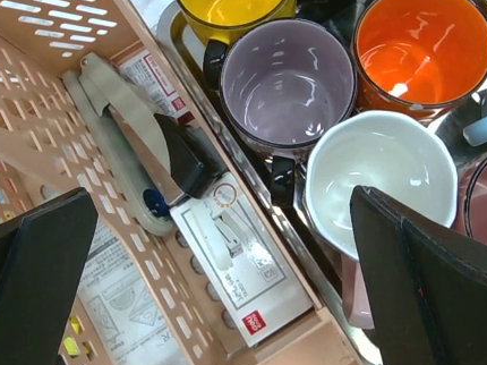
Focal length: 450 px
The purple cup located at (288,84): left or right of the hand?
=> right
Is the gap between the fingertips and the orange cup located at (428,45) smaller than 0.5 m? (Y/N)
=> Y
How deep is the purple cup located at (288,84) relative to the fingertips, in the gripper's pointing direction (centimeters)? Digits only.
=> 18.8
